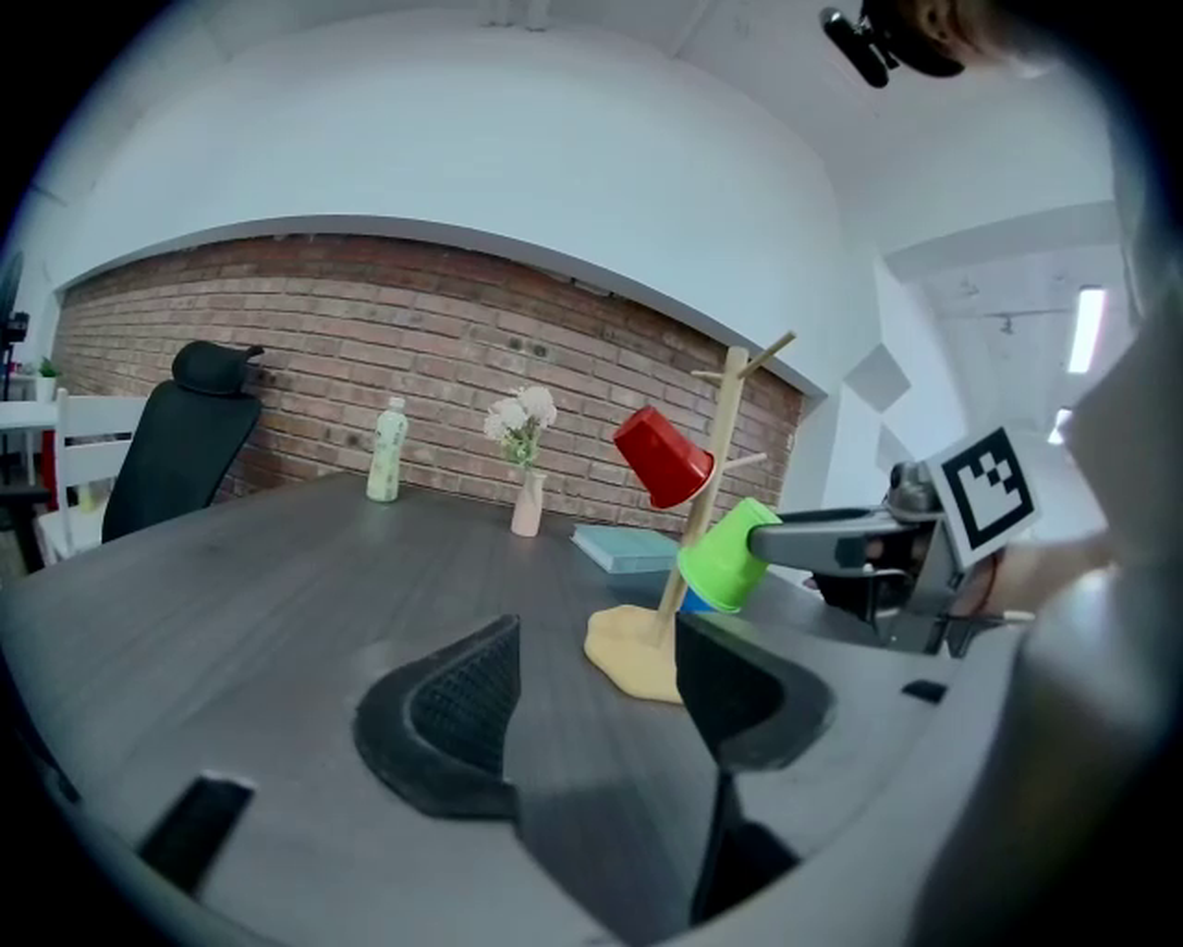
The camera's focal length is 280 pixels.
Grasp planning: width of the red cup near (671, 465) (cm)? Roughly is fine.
5 cm

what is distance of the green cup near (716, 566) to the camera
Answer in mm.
194 mm

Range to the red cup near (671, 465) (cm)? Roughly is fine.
23 cm

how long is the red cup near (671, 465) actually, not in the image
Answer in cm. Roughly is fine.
8 cm

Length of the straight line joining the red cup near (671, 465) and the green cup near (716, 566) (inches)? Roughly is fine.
3 in

